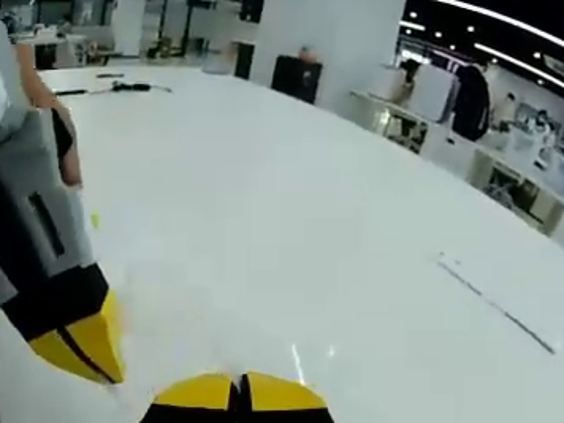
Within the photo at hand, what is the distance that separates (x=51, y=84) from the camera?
2.770ft

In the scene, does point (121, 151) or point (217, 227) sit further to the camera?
point (121, 151)

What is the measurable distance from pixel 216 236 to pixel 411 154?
0.879 m

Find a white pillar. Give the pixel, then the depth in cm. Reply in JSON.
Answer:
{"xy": [323, 2], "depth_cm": 204.5}

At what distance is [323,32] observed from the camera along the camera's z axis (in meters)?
2.117

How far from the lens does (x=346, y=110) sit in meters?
2.435

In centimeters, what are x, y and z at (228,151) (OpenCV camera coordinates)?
(-10.5, -12.1, 65.7)

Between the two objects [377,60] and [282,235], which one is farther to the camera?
[377,60]

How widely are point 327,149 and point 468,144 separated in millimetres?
1530

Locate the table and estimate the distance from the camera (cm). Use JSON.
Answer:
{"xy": [363, 232], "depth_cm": 51.2}

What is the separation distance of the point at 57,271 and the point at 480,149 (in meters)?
2.275

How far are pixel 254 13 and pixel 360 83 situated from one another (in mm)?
1220

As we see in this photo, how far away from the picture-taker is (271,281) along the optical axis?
360 millimetres

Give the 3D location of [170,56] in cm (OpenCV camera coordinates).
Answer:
(-170.8, -247.0, 467.8)

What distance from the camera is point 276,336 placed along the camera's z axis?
11.62 inches

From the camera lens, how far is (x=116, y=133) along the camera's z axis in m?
0.602

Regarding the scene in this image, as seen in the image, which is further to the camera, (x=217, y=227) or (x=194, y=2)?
(x=194, y=2)

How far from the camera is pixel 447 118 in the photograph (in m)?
2.029

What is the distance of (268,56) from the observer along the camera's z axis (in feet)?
8.116
